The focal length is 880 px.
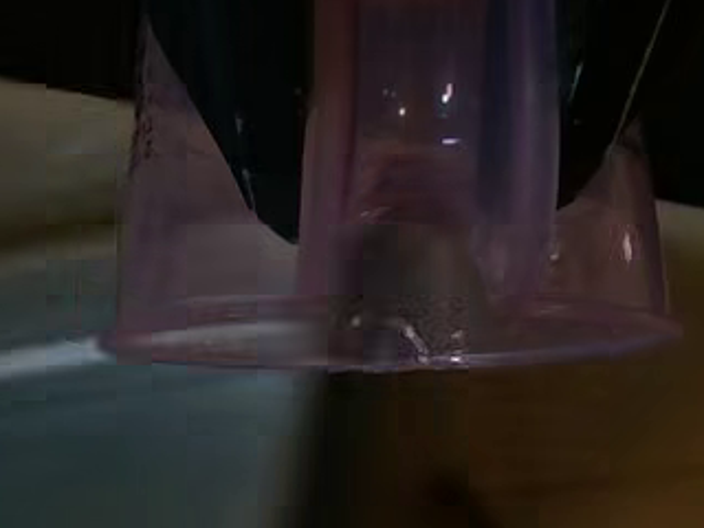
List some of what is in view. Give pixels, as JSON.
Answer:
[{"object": "clear purple cup", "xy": [381, 223]}]

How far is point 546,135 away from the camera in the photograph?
0.259 ft

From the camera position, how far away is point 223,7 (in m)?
0.070

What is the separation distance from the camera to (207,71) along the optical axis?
0.241ft

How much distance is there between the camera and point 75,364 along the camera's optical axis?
436mm

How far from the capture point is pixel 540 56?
7.6 centimetres

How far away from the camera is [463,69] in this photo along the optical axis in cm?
7.8

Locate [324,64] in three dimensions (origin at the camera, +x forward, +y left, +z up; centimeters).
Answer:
(7.5, 0.2, 1.7)

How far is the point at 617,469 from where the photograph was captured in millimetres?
773

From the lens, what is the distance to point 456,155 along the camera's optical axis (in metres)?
0.082

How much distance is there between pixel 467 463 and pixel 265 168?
28.60 inches

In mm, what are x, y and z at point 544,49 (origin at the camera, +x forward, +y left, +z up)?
(75, -16, 18)
